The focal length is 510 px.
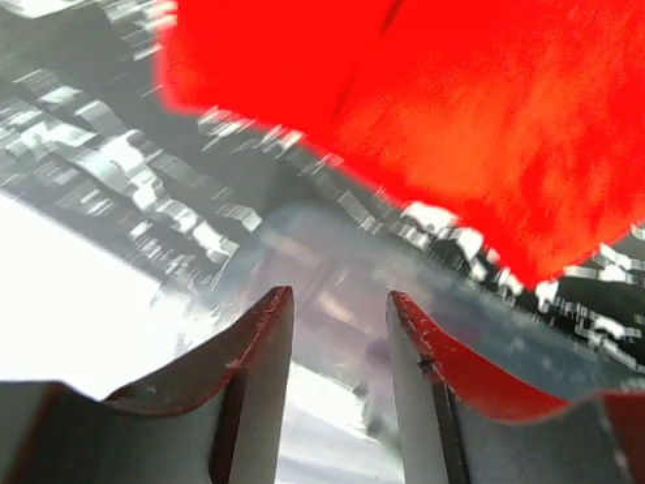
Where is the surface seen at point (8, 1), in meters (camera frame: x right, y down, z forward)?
(-0.143, -0.109, 0.233)

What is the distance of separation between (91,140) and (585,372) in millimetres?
302

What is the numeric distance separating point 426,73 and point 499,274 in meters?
0.119

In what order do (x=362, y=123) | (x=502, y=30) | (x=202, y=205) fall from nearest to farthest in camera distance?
(x=502, y=30), (x=362, y=123), (x=202, y=205)

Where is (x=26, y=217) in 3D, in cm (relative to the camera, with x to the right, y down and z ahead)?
(-23.3, -2.0, 40.9)

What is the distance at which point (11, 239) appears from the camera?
17.61 inches

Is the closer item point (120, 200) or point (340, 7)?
point (340, 7)

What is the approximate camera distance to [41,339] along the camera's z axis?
426 mm

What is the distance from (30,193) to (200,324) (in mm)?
156

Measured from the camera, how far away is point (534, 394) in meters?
0.074

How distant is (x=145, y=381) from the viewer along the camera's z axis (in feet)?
0.261

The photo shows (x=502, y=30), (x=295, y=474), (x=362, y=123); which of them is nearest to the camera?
(x=502, y=30)

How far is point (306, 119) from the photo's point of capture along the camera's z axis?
211 mm

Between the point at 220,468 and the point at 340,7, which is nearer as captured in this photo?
the point at 220,468

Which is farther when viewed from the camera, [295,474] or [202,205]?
[295,474]

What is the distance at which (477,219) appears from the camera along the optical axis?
218 millimetres

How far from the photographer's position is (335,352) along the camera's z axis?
36.2 centimetres

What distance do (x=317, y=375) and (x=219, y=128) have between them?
0.229 metres

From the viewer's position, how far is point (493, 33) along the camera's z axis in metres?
0.157

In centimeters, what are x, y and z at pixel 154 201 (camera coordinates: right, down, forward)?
(-10.4, -2.5, 31.9)

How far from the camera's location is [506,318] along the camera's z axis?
271mm

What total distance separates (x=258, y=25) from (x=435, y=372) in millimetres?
151

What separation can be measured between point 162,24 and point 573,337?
0.253 m
